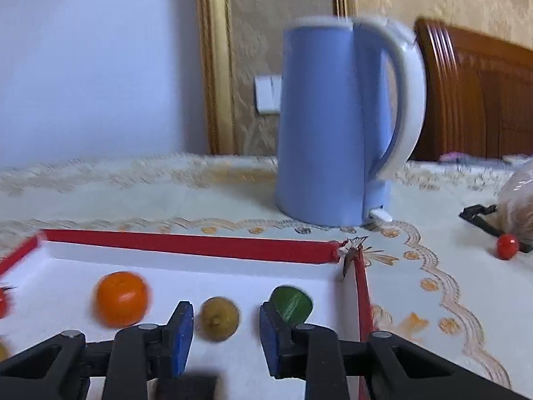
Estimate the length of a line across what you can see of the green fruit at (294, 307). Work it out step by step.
Real size: about 3.1 cm
Edges: (275, 288), (306, 319)
Size in the image = sqrt((306 - 275)^2 + (319 - 288)^2) = 44 px
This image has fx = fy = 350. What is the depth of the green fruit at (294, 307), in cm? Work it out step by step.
Distance from the camera = focal length * real size / size in the image = 350 * 3.1 / 44 = 24.7 cm
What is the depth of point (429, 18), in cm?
80.8
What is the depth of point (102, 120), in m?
0.96
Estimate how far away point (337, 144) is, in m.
0.35
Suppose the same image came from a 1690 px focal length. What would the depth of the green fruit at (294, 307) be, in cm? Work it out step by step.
Distance from the camera = focal length * real size / size in the image = 1690 * 3.1 / 44 = 119.1 cm
